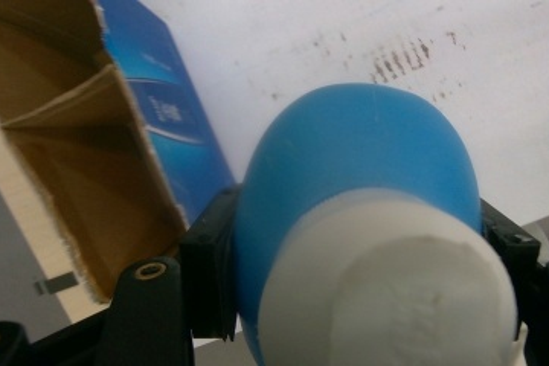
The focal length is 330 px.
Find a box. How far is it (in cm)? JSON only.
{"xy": [92, 98], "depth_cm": 25.7}
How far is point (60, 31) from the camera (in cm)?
31.9
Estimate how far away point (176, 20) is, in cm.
38.0
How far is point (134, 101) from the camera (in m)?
0.234
